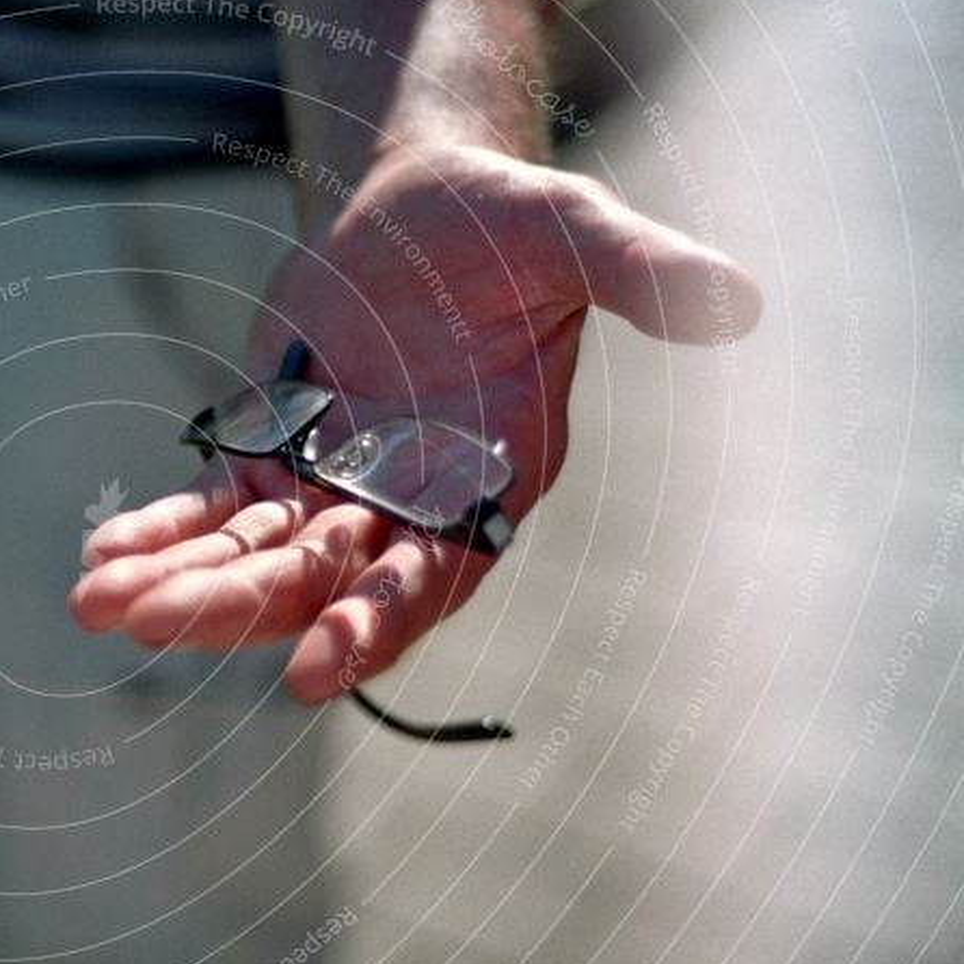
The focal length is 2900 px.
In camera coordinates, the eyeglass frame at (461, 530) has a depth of 87.4cm.
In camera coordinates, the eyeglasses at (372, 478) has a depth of 87.1cm.
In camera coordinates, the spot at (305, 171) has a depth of 89.1cm.
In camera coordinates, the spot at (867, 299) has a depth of 91.0cm.
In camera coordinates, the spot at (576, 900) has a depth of 96.7cm.
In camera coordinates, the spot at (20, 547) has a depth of 89.2cm.
